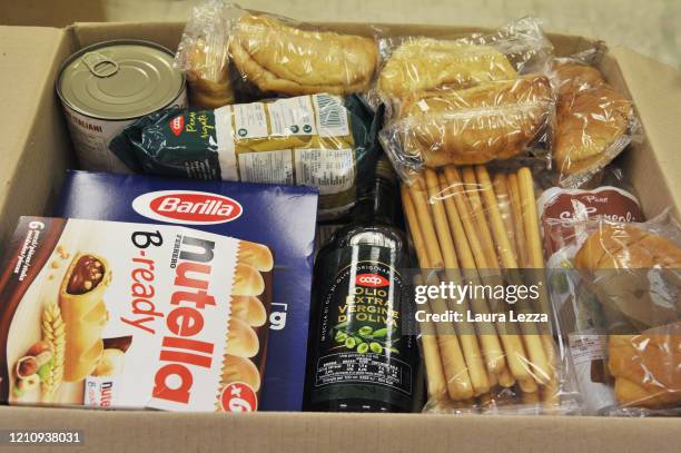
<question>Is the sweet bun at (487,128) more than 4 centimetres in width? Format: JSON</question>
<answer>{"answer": true}</answer>
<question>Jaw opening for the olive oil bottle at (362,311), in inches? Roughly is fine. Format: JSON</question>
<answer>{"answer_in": 3}</answer>
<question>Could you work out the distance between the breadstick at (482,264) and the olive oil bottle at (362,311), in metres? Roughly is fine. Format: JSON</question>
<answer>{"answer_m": 0.11}</answer>
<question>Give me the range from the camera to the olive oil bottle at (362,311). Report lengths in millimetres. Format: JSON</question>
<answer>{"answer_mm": 834}</answer>
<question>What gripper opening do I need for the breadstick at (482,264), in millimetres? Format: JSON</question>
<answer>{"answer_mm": 15}</answer>
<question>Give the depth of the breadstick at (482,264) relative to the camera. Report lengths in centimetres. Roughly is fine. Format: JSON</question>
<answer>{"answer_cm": 87}</answer>
